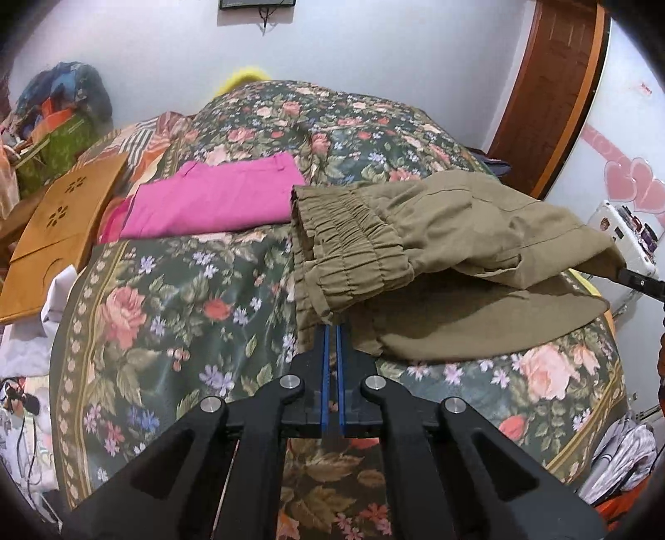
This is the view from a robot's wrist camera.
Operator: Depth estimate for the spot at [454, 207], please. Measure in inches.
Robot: 5.3in
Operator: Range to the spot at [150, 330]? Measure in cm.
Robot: 16.0cm
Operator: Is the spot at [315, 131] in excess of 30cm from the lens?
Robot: yes
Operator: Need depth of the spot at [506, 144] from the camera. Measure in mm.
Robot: 1708mm
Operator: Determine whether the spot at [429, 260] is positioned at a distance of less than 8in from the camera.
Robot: yes
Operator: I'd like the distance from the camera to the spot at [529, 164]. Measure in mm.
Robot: 1535mm
